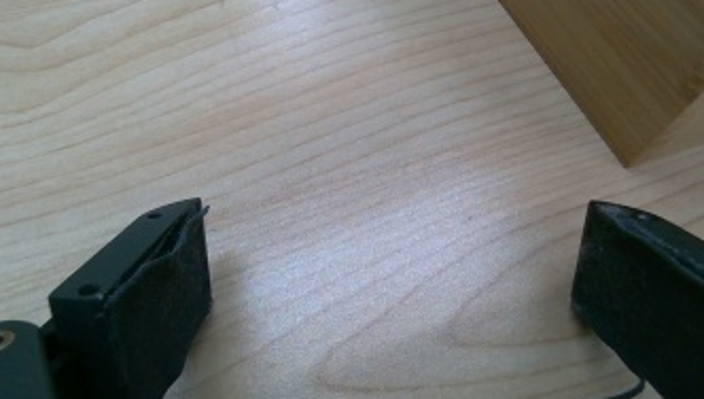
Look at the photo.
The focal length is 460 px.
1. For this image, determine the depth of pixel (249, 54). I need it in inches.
5.3 in
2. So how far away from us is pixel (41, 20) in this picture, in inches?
5.5 in
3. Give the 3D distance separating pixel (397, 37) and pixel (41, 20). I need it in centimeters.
10.9 cm
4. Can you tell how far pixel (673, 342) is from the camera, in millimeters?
67 mm
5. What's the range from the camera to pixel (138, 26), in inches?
5.5 in
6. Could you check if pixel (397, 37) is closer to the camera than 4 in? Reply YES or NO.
NO
